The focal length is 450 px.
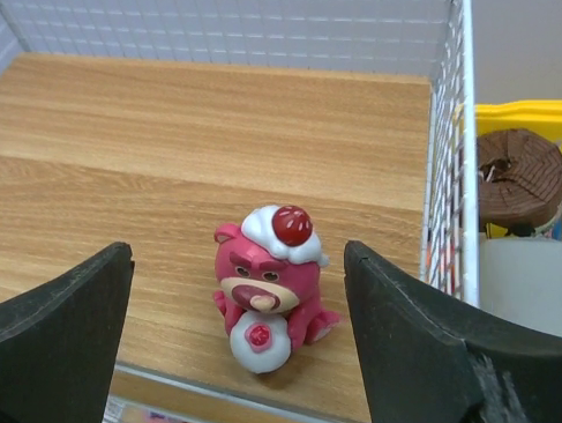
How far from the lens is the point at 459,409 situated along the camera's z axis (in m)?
0.068

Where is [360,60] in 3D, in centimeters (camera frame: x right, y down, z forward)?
(4.6, -8.8, 26.3)

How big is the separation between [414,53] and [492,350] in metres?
0.224

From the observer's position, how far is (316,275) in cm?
15.6

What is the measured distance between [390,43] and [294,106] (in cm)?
6.3

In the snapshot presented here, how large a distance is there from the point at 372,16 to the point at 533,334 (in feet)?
0.671

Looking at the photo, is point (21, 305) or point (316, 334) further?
point (316, 334)

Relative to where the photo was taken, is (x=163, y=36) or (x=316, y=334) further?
(x=163, y=36)

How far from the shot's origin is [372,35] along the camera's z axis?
9.80 inches

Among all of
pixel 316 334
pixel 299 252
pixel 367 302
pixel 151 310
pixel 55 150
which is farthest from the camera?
pixel 55 150

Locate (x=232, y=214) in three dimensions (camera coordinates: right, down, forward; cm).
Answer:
(-2.4, 0.1, 22.0)

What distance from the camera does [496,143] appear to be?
18.39 inches

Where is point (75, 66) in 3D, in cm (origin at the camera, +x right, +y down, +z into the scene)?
(-14.2, -10.0, 30.1)

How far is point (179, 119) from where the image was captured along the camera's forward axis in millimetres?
261

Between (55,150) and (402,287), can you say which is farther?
(55,150)

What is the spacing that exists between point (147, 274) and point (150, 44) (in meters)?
0.164

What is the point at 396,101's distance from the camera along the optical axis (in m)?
0.253

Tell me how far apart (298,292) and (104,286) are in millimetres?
62

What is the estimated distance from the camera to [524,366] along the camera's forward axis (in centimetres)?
5.2

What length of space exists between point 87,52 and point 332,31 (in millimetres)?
176

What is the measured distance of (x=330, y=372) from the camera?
0.175 m

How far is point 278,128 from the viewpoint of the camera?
0.249 metres

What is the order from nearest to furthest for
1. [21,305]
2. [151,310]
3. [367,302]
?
[21,305], [367,302], [151,310]
